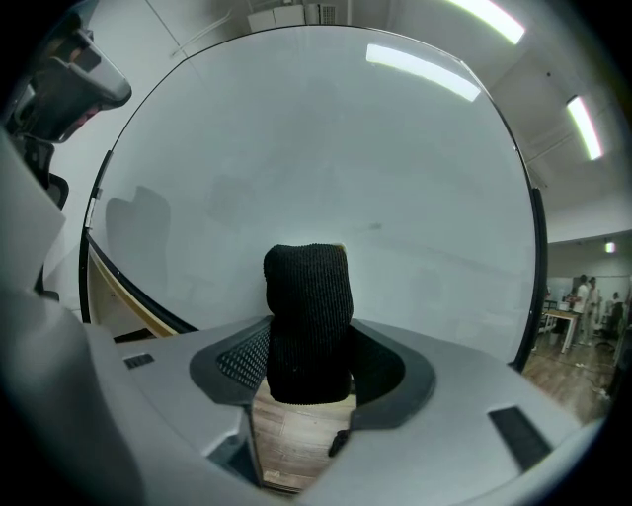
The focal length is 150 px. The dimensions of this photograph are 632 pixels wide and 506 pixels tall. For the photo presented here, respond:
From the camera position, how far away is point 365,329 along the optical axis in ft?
0.292

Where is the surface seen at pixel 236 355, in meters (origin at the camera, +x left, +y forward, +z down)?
(0.042, 0.066, 0.057)

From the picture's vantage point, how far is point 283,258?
0.102m

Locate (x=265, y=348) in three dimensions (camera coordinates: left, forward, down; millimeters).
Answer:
(36, 94, 72)

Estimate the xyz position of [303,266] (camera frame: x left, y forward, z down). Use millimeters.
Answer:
(7, 100, 11)

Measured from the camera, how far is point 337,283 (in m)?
0.100

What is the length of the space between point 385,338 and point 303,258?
0.072 m

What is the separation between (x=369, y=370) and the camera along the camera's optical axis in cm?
7.5

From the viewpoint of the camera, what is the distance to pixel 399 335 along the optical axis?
0.246ft

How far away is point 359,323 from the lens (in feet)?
0.319

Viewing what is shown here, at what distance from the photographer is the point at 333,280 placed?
0.100 meters

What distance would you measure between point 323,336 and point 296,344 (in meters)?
0.020

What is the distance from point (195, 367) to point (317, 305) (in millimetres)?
76

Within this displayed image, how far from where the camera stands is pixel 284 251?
4.12 inches

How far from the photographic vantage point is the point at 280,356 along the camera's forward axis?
0.094m
